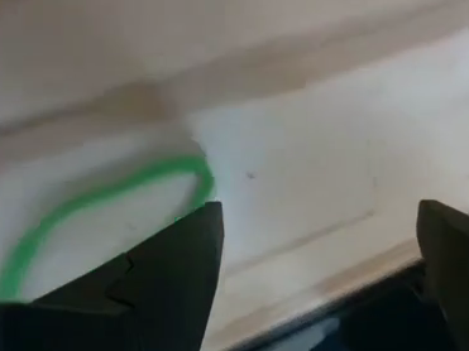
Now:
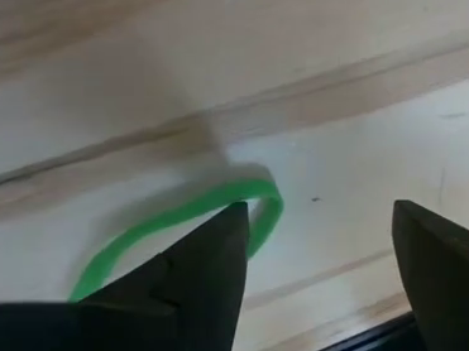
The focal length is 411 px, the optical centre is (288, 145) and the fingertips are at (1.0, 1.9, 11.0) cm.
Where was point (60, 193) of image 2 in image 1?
out of view
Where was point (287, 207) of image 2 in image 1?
[221, 183]
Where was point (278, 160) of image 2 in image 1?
[211, 136]
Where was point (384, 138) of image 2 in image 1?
[318, 114]
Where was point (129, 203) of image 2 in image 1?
[60, 180]
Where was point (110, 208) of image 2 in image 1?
[41, 186]
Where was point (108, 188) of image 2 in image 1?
[37, 164]
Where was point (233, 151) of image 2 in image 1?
[165, 127]
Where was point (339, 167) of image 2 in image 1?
[274, 143]
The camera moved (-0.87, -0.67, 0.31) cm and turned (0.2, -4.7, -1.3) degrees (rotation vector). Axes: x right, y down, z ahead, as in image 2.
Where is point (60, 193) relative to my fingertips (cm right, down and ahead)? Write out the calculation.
Match in image 1: out of view, so can't triangulate
Estimated depth ≈ 9.6 cm
Right of the camera = (x - centre x) * depth / focal length = (60 - 288) * 9.6 / 411 = -5.3 cm
Down from the camera = (y - centre y) * depth / focal length = (193 - 145) * 9.6 / 411 = 1.1 cm
From the fingertips = (right, down, depth) - fingertips = (-5.3, 1.1, 9.6) - (1.0, 1.9, 11.0) = (-6.3, -0.8, -1.4) cm
Is that point where the fingertips would close? no
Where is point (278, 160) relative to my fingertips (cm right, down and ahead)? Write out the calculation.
Match in image 1: (211, 136)
Lens distortion: small
Corrected for the turn = (211, 136) rotated by (-0.2, 4.7, 1.3) degrees = (246, 136)
Disparity in x = 246 - 278 = -32 px
Pixels from centre = 246 - 288 = -42 px
Depth = (focal length * move right - pixels from centre * move ahead) / disparity = (411 * (-0.87) - (-42) * 0.31) / (-32) = (-357.57 - (-13.02)) / (-32) = -344.55 / (-32) = 10.8 cm
Right of the camera = (x - centre x) * depth / focal length = (278 - 288) * 10.8 / 411 = -0.3 cm
Down from the camera = (y - centre y) * depth / focal length = (160 - 145) * 10.8 / 411 = 0.4 cm
From the fingertips = (right, down, depth) - fingertips = (-0.3, 0.4, 10.8) - (1.0, 1.9, 11.0) = (-1.3, -1.5, -0.2) cm
Is that point where the fingertips would close? maybe
